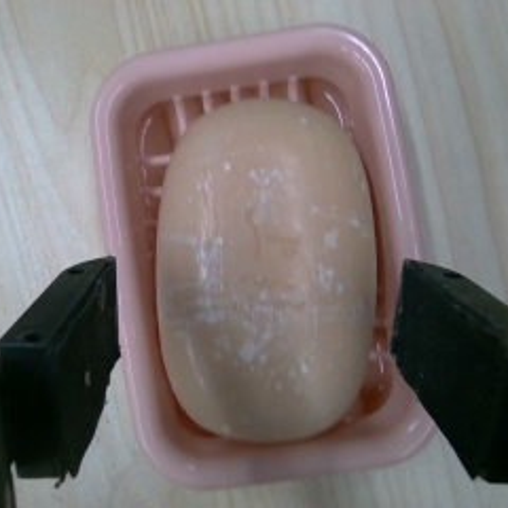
Quick one: depth of the pale beige oval soap bar? In centimeters, please. Number only. -> 11.3
Give me the longest visible dimension of the pale beige oval soap bar. In centimeters, please. Number only. -> 8.9
Width across the pale beige oval soap bar, please. In centimeters, please. Number only. -> 5.6
how far between the pale beige oval soap bar at column 265, row 257 and the pink soap dish at column 316, row 66
In centimeters, please. Number only. -> 5.9
